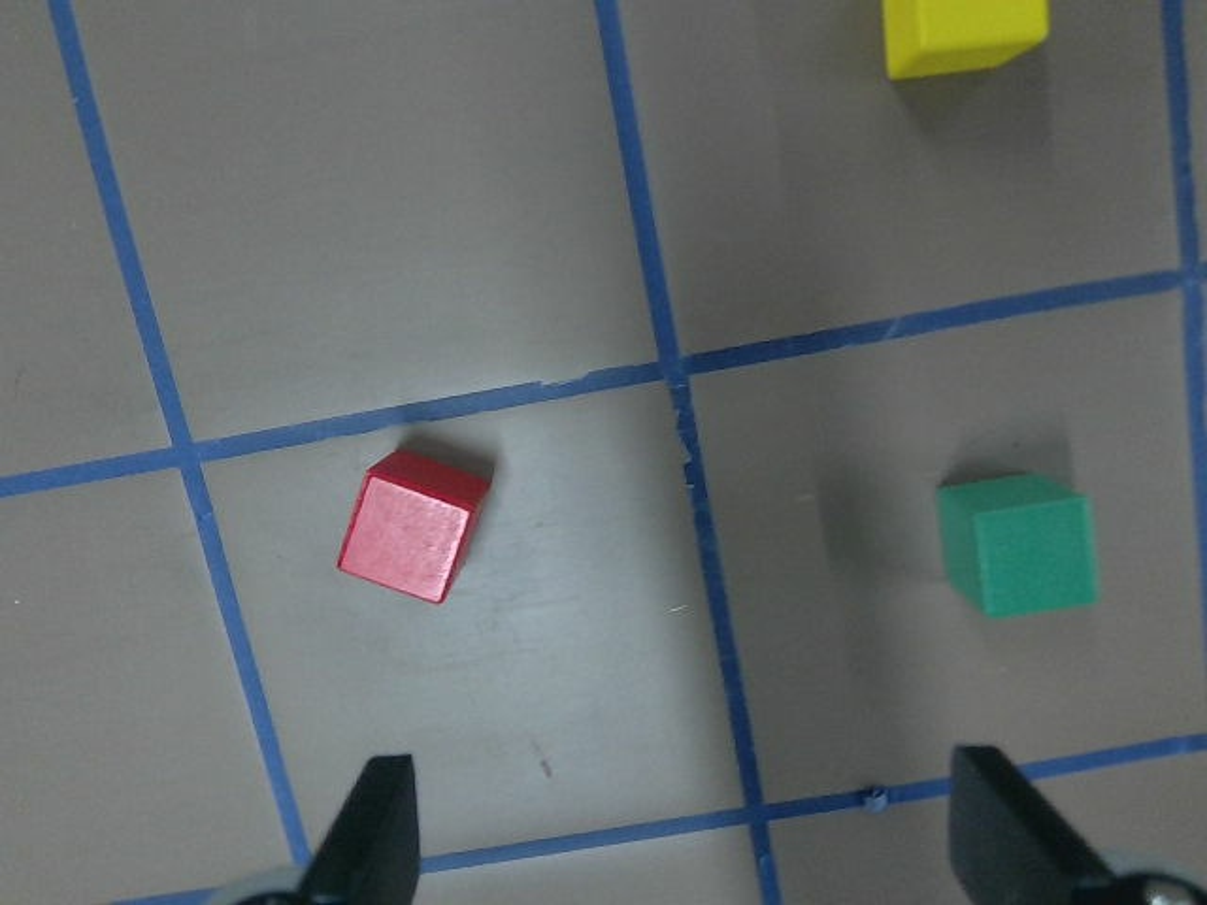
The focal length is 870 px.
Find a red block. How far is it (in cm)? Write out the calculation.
Pixel: (417, 504)
Endpoints: (389, 588), (433, 463)
Apparent size = √((433 - 389)² + (588 - 463)²) = 133 px
True size ≈ 6.1 cm
Distance from the camera = focal length · true size / apparent size = 870 · 6.1 / 133 = 39.9 cm
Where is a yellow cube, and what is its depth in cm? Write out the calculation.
Pixel: (932, 36)
Endpoints: (885, 39), (1043, 39)
Apparent size = 1043 - 885 = 158 px
True size ≈ 6.4 cm
Distance from the camera = focal length · true size / apparent size = 870 · 6.4 / 158 = 35.2 cm
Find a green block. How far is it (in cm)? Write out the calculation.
Pixel: (1021, 555)
Endpoints: (944, 554), (1093, 535)
Apparent size = √((1093 - 944)² + (554 - 535)²) = 150 px
True size ≈ 6.3 cm
Distance from the camera = focal length · true size / apparent size = 870 · 6.3 / 150 = 36.5 cm
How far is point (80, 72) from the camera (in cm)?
39.0
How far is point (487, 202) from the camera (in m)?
0.398
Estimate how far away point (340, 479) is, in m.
0.425
